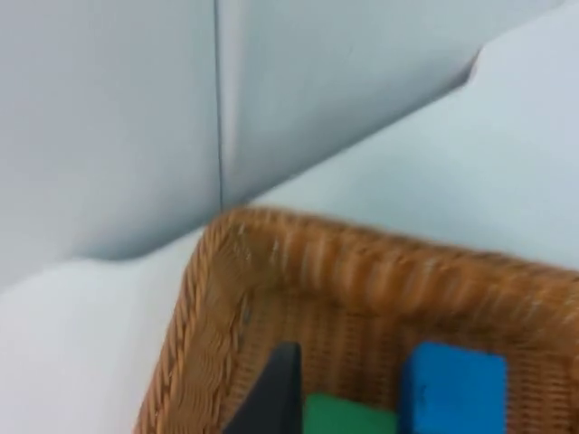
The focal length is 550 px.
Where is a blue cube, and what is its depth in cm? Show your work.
Pixel: (453, 386)
Edge pixels: (401, 387), (506, 387)
Size in the image = 506 - 401 = 105 px
Physical size ~ 6.0 cm
Distance from the camera = focal length * physical size / size in the image = 550 * 6.0 / 105 = 31.4 cm
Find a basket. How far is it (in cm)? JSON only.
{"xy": [274, 276], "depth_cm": 38.2}
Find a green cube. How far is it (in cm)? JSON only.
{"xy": [328, 415], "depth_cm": 30.1}
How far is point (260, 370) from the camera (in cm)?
35.9
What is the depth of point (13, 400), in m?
0.35
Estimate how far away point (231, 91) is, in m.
0.36
